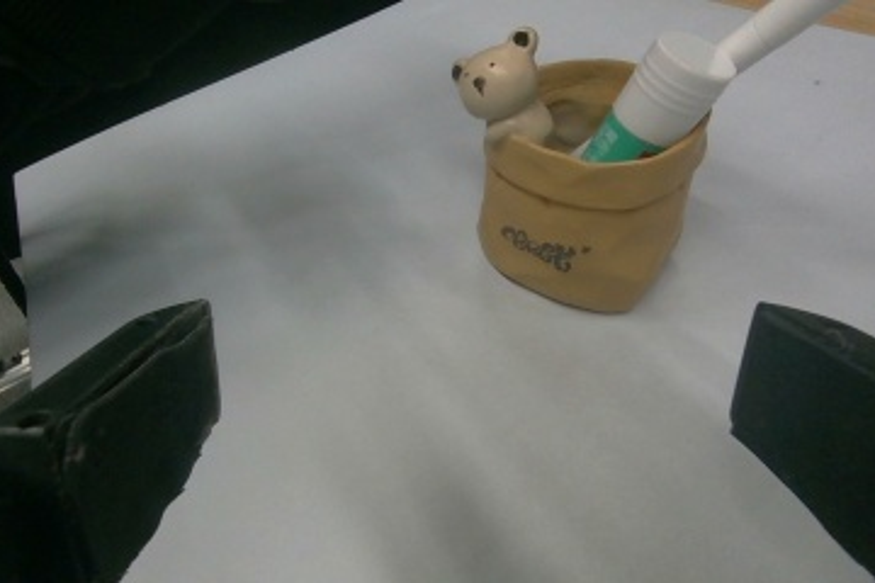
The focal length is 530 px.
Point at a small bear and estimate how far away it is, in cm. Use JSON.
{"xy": [494, 76], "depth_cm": 17.3}
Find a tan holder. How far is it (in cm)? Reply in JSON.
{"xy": [579, 224], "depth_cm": 18.8}
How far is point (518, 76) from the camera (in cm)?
17.3
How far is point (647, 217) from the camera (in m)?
0.18
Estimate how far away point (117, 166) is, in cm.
39.4
